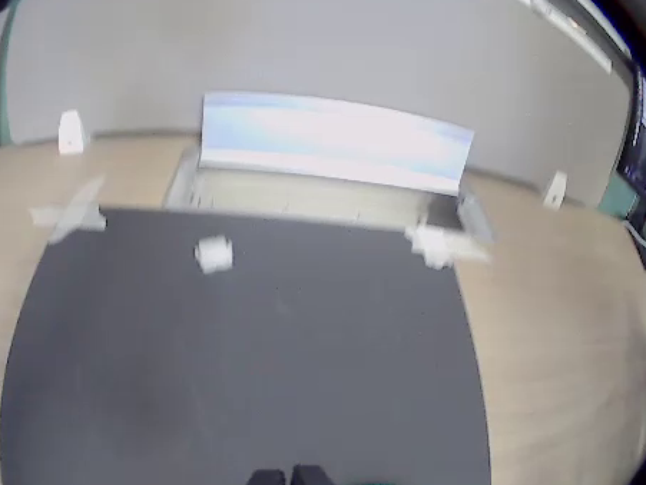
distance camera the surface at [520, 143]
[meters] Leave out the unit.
0.465
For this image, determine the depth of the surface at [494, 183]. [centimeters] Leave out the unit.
51.2
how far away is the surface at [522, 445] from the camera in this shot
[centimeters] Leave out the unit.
24.5
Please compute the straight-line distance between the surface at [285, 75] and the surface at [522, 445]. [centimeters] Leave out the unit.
43.3
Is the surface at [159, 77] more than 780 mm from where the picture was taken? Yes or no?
no
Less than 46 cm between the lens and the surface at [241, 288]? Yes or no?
yes
